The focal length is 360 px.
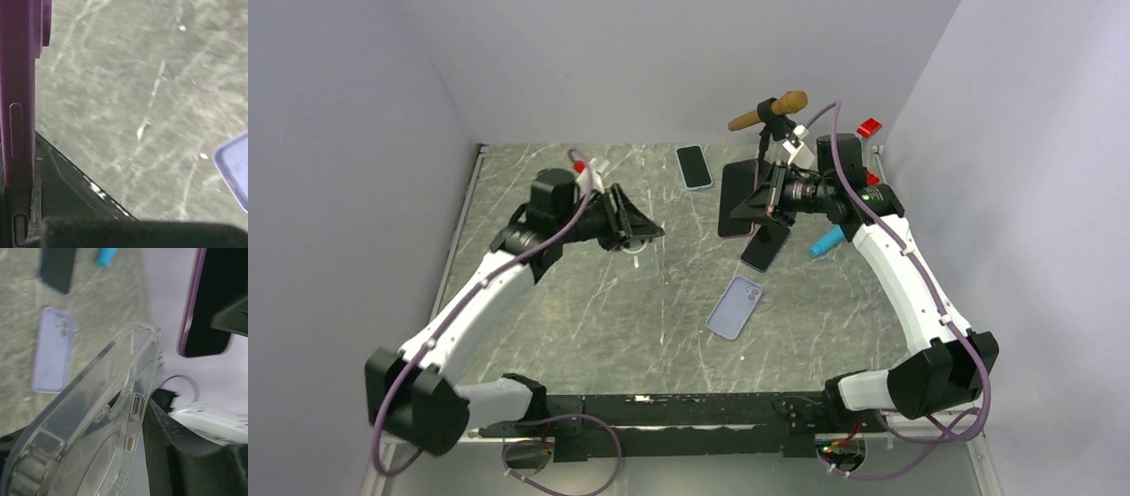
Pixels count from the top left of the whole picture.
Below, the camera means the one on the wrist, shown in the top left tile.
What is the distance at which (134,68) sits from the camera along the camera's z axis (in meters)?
0.470

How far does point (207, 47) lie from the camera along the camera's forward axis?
0.403m

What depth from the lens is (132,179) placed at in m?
0.504

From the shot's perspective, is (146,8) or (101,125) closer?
(146,8)

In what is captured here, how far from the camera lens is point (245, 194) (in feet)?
1.322

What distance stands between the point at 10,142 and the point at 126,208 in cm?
44.6

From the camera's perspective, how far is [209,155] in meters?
0.424

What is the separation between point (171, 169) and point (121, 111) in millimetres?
98

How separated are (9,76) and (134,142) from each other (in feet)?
1.357

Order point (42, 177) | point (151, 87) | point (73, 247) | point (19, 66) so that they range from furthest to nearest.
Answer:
point (151, 87)
point (42, 177)
point (19, 66)
point (73, 247)

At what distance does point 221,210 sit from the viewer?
426mm

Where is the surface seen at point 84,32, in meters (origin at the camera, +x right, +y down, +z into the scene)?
(-0.057, -0.132, 0.517)

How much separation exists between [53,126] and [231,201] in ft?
0.996

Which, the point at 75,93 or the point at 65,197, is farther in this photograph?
the point at 75,93

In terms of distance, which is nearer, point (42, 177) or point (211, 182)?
point (42, 177)

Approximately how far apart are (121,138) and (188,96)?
0.118m

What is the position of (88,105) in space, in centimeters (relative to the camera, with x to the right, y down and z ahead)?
(-5.3, -2.8, 53.7)

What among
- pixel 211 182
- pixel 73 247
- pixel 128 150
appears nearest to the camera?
pixel 73 247

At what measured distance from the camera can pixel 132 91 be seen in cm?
47.9

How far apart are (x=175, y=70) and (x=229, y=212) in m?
0.163

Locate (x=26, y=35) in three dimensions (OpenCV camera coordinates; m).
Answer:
(-0.021, -0.019, 0.075)

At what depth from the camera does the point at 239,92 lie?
391mm

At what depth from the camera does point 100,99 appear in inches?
20.44
